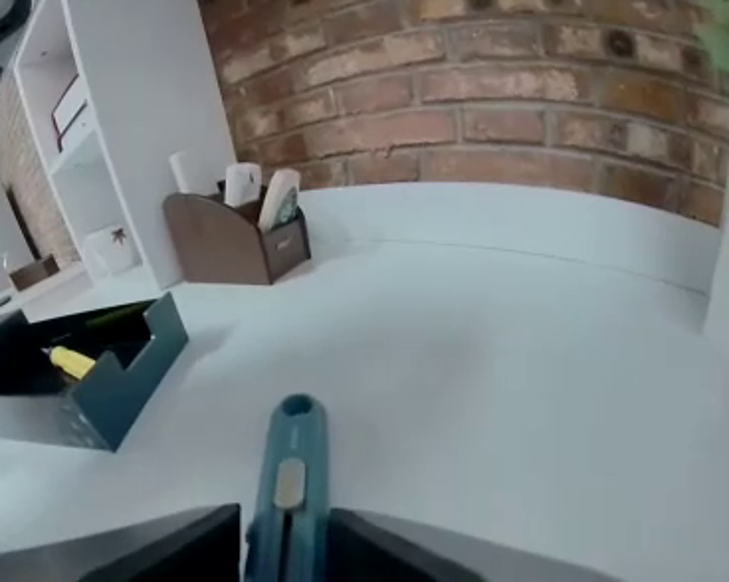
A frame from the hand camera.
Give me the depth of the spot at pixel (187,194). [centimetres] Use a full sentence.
From the viewpoint of this photo, the spot at pixel (187,194) is 31.9 centimetres away.
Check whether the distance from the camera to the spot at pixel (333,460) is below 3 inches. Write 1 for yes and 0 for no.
0
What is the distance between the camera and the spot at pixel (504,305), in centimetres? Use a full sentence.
Looking through the camera, the spot at pixel (504,305) is about 26.6 centimetres away.
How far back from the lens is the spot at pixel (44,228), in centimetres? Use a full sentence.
The spot at pixel (44,228) lies at roughly 124.5 centimetres from the camera.
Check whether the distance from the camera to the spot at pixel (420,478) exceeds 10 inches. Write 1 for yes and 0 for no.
0
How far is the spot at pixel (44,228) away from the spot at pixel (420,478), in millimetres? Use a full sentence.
Between the spot at pixel (44,228) and the spot at pixel (420,478), the distance is 2338 millimetres.
